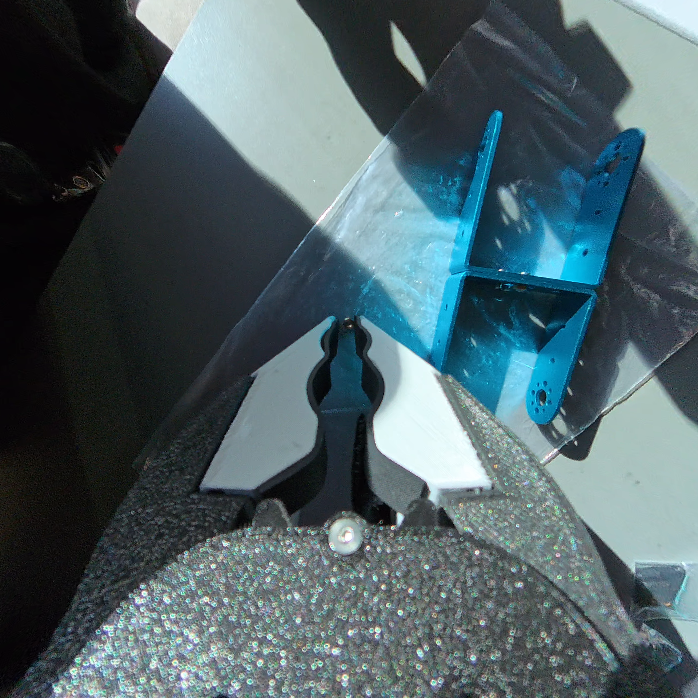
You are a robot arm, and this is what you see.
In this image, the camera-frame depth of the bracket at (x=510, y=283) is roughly 5.2 in.
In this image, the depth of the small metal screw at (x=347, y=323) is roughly 6.1 in.
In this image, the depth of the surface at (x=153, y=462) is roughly 2.7 in.
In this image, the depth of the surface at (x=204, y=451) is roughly 2.8 in.
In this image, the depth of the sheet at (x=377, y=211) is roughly 5.7 in.
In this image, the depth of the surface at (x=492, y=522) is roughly 2.2 in.
